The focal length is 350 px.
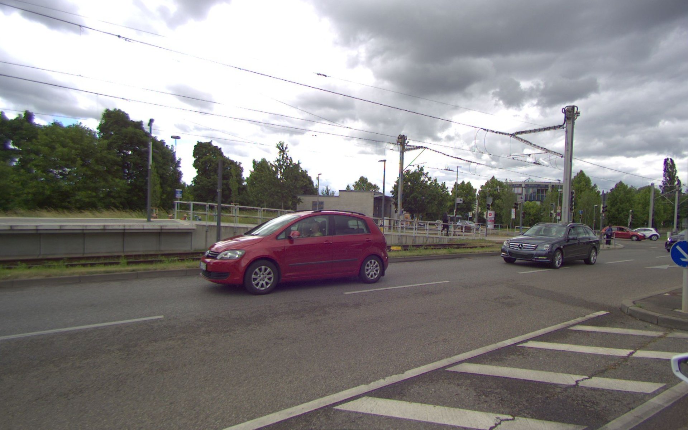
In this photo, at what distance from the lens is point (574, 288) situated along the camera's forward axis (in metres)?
7.85

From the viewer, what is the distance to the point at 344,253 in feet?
24.7

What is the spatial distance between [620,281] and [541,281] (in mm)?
2159

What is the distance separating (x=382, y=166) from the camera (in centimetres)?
2021

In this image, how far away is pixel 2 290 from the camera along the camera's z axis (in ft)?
20.4

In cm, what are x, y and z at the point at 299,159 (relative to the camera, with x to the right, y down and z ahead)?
(-474, -558, 3545)

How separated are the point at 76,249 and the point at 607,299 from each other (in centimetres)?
1579

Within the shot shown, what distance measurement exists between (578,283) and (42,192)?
3555 cm

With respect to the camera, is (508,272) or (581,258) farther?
(581,258)

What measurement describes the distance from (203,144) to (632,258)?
41.6 meters

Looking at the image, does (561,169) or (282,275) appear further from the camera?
(561,169)

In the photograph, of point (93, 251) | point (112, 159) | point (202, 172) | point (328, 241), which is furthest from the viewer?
point (202, 172)

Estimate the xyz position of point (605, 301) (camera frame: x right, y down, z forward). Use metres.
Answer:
(4.82, 1.50, 6.57)

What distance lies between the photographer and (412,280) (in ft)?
26.5

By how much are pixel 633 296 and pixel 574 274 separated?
11.9 feet

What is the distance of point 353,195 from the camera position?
3692 centimetres

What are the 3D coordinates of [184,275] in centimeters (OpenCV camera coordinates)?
(-372, 127, 807)

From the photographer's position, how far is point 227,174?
40434 mm

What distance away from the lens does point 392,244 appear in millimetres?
8253

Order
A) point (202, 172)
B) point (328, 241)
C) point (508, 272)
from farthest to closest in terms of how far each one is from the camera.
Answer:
1. point (202, 172)
2. point (508, 272)
3. point (328, 241)

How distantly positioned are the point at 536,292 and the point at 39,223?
48.0 feet

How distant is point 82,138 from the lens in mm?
28974

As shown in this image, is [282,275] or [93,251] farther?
[93,251]
